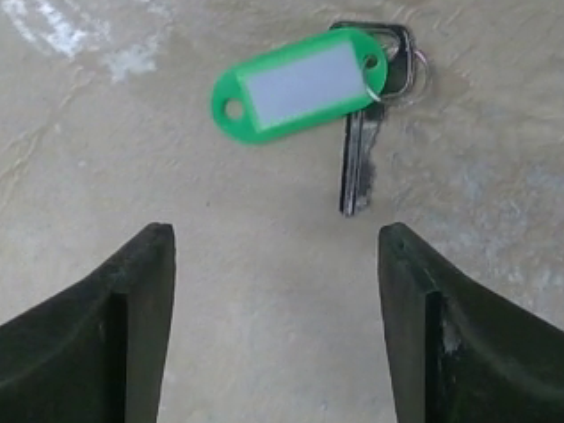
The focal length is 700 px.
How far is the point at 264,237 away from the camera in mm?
199

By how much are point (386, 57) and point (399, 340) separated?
3.26 inches

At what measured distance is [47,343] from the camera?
3.34 inches

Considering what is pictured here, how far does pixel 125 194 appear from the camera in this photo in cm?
20.0

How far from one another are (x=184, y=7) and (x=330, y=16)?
0.129 ft

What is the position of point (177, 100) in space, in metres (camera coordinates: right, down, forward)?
(-0.029, -0.031, 0.192)

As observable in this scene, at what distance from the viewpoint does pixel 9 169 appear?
0.202 meters

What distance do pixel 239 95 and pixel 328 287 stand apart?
6.0 cm

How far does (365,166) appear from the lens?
0.628 feet

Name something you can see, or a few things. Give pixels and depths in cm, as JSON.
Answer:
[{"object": "green key", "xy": [298, 82], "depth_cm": 18.3}]

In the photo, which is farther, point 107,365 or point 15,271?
point 15,271

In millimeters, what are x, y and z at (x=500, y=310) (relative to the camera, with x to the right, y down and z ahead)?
(30, 14, 98)

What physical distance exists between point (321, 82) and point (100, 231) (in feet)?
0.254

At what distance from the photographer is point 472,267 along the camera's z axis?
19.5 cm

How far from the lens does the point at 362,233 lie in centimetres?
19.6

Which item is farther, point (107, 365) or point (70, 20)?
point (70, 20)

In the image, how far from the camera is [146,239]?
0.133m

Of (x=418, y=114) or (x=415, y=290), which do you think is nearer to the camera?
(x=415, y=290)
